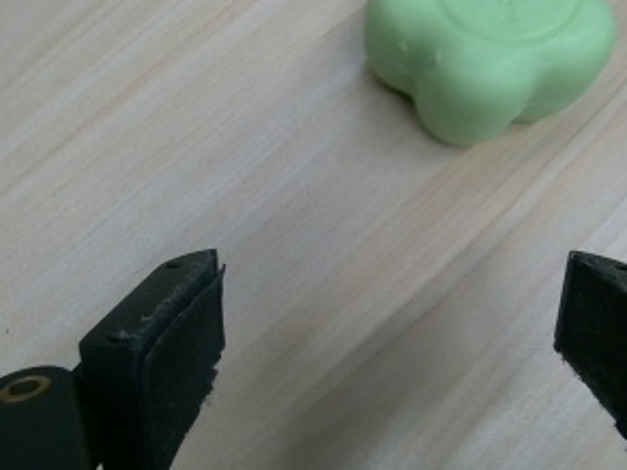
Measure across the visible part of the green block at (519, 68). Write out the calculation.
Physical size: about 6.0 cm
Edge pixels: (372, 68), (602, 68)
Size in pixels = 602 - 372 = 230 px
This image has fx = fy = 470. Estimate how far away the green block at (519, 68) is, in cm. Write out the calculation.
Depth = focal length * physical size / size in pixels = 470 * 6.0 / 230 = 12.3 cm
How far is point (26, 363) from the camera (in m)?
0.13
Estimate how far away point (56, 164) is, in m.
0.14
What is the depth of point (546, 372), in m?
0.13
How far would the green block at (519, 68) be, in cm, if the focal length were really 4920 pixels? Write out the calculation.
Depth = focal length * physical size / size in pixels = 4920 * 6.0 / 230 = 128.3 cm
